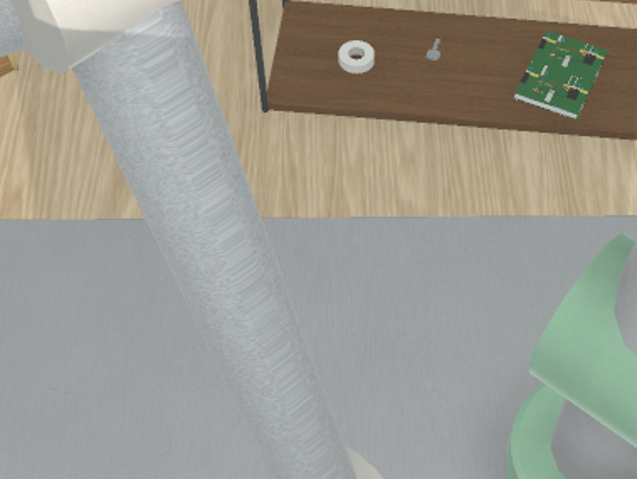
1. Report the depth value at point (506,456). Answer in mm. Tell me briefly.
Relative to the camera, point (506,456) sits at a depth of 645 mm.
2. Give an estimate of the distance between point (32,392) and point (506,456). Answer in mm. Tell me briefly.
The distance separating point (32,392) and point (506,456) is roughly 332 mm.
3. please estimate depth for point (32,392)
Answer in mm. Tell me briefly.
The estimated depth of point (32,392) from the camera is 697 mm.
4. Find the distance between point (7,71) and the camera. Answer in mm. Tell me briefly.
From the viewpoint of this photo, point (7,71) is 1907 mm away.
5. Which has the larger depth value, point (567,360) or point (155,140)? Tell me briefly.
Ranking point (567,360) and point (155,140) by depth, the farther comes out as point (567,360).
